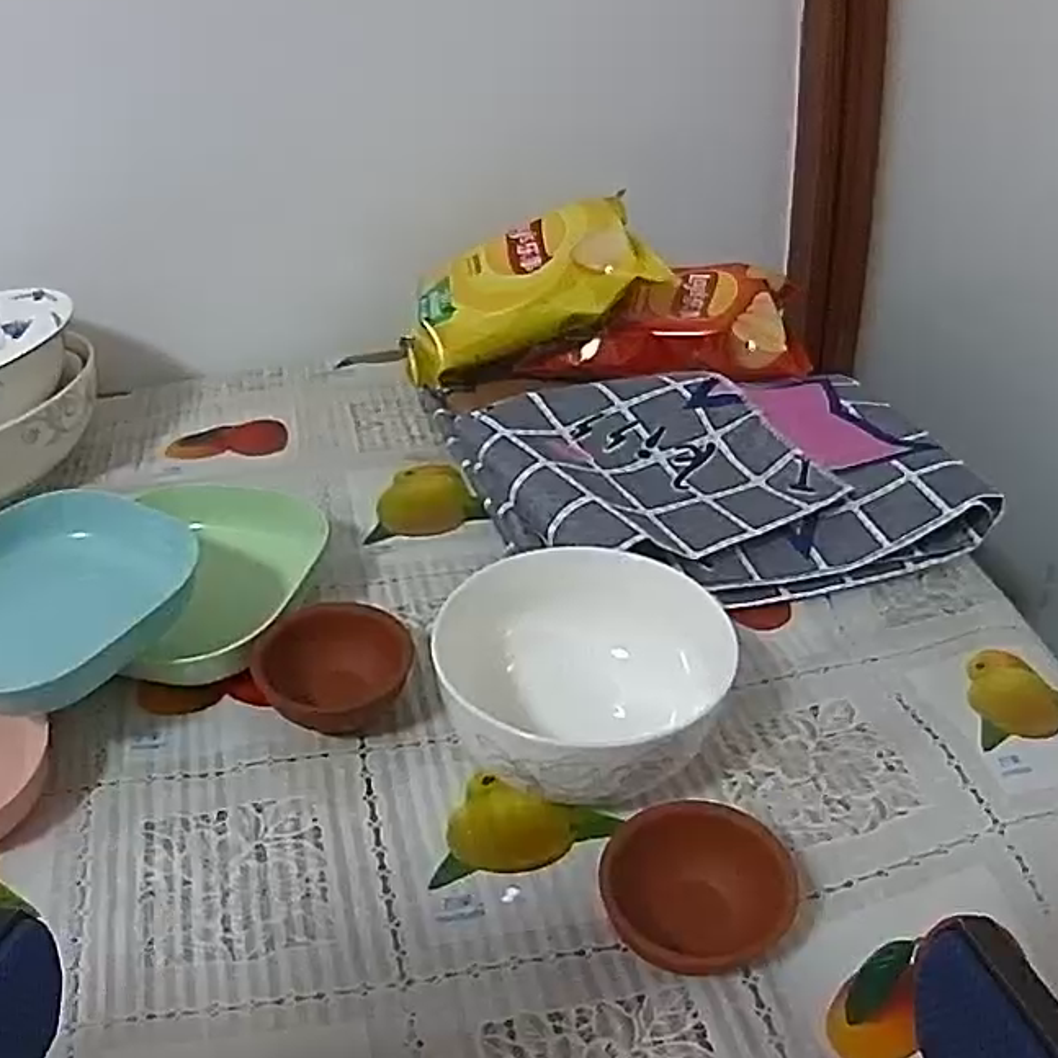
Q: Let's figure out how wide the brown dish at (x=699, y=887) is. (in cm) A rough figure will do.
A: 7
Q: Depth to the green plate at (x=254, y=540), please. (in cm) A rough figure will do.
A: 55
